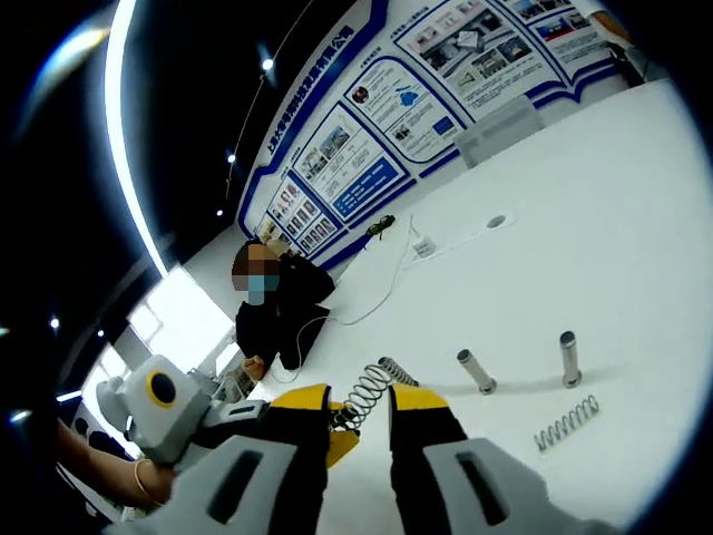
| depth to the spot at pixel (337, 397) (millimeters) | 331 |
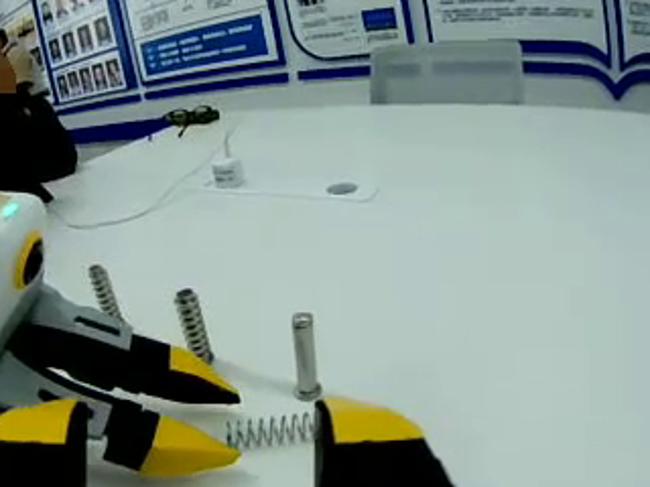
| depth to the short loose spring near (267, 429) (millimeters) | 226 |
